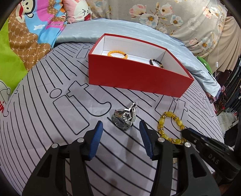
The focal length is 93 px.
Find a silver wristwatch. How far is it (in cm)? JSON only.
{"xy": [124, 118], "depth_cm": 12.7}
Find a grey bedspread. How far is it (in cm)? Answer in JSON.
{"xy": [52, 120], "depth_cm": 11.4}
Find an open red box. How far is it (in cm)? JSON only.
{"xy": [135, 77], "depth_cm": 16.2}
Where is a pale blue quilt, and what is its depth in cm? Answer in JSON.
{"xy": [120, 28], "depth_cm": 48.8}
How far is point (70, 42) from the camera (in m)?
0.304
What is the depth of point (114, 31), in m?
0.388
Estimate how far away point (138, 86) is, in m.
0.182
